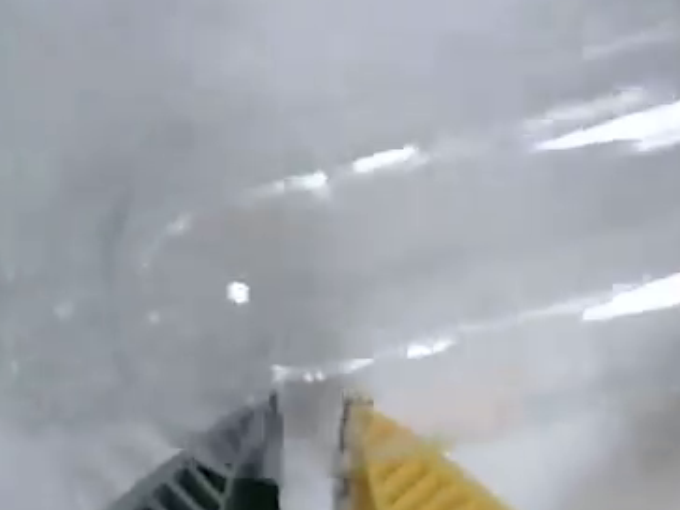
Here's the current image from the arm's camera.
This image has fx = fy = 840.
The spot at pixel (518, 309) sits 0.12 metres from the camera.
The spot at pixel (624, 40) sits 0.12 metres from the camera.
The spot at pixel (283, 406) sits 0.13 metres from the camera.
